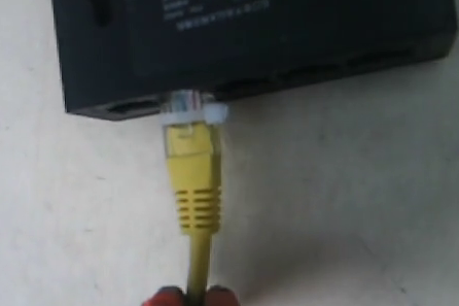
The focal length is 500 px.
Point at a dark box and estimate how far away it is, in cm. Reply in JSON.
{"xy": [233, 31], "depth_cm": 10.0}
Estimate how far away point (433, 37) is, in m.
0.090
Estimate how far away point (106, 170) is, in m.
0.143
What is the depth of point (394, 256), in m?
0.116
